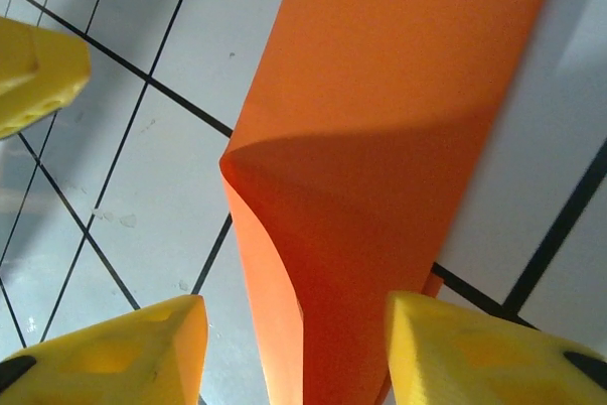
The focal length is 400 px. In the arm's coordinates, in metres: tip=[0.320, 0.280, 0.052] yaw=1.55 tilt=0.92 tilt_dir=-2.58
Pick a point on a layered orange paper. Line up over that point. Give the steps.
Layered orange paper: pixel (400, 36)
Spot straight below the gripper: (363, 304)
Error right in the image ≈ 0.020 m
Error up in the image ≈ 0.083 m
Image right, in the arm's axes = (cos(yaw), sin(yaw)) = (cos(1.55), sin(1.55)) = (0.021, 1.000)
Image up, in the arm's axes = (-sin(yaw), cos(yaw)) = (-1.000, 0.021)
Move = error right * image right + error up * image up = 0.020 * (0.021, 1.000) + 0.083 * (-1.000, 0.021) = (-0.083, 0.022) m
New position = tip + move = (0.320, 0.280) + (-0.083, 0.022) = (0.237, 0.302) m
Length of the move = sqrt((-0.083)^2 + 0.022^2) = 0.086 m
Lined up already (within 0.02 m)? 0.086 >= 0.02, so no
